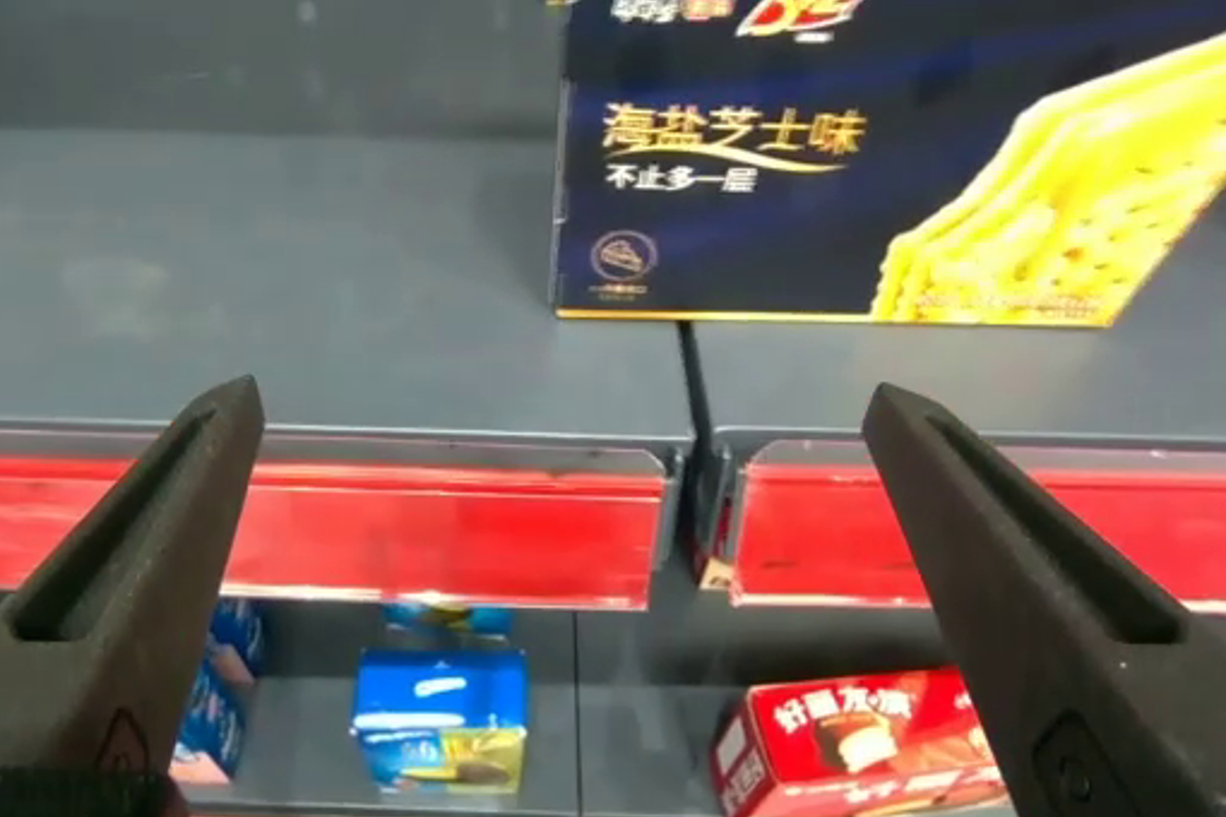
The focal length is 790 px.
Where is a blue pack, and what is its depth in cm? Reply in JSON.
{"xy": [438, 714], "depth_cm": 43.8}
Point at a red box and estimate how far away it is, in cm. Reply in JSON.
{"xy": [849, 750], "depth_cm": 44.8}
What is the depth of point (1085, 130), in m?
0.180
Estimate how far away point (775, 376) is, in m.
0.217
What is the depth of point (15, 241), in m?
0.254
